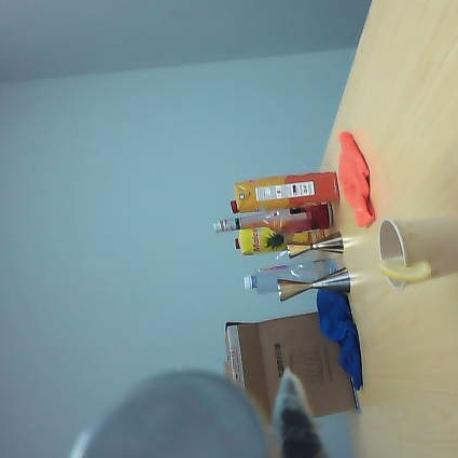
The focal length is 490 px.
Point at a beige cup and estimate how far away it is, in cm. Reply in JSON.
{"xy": [455, 245], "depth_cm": 47.5}
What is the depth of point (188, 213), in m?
2.443
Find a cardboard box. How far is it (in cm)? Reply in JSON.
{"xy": [271, 345], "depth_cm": 127.7}
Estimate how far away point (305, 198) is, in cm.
110.1
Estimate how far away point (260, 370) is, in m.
1.245
